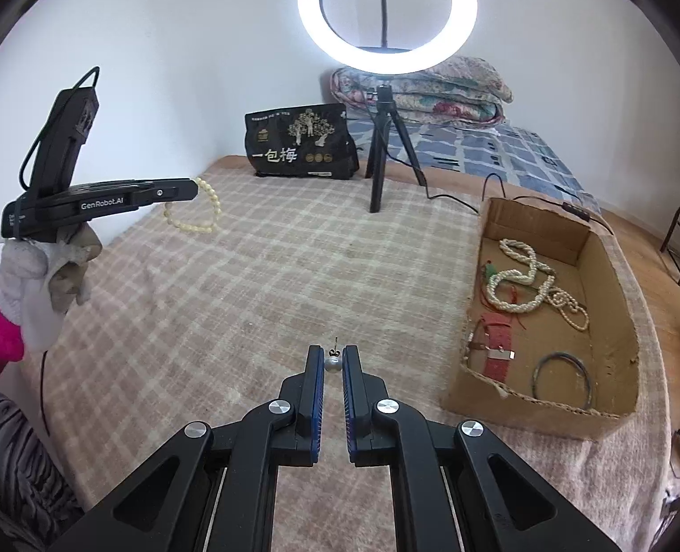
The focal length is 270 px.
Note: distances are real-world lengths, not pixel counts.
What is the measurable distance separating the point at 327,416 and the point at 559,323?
25.0 cm

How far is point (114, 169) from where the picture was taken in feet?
1.307

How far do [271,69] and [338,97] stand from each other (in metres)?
0.368

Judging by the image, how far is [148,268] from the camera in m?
0.349

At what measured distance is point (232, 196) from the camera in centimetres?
49.4

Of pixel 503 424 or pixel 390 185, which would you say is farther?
pixel 390 185

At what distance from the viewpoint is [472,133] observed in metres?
0.858

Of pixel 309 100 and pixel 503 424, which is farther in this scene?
pixel 309 100

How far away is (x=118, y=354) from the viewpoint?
9.30 inches

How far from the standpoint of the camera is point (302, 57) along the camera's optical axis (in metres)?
0.808

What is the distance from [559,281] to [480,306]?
131 millimetres

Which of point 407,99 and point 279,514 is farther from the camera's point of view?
point 407,99

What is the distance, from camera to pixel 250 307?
0.912 feet

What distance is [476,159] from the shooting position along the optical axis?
63.3 cm

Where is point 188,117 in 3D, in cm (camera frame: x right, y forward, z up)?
(-37.5, 52.5, 40.2)

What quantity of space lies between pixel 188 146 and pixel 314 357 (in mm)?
689

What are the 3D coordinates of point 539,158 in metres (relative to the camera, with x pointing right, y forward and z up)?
(0.691, 0.697, 0.409)

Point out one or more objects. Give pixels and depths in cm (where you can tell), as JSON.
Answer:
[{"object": "black tripod", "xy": [381, 166], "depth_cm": 39.3}, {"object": "small silver pearl earring", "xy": [333, 364], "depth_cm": 12.3}, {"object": "red strap", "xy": [498, 343], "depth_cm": 15.1}, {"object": "dark bangle", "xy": [561, 379]}, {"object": "checked blanket", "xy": [250, 299], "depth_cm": 28.7}, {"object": "black printed bag", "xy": [301, 141], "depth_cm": 48.6}]
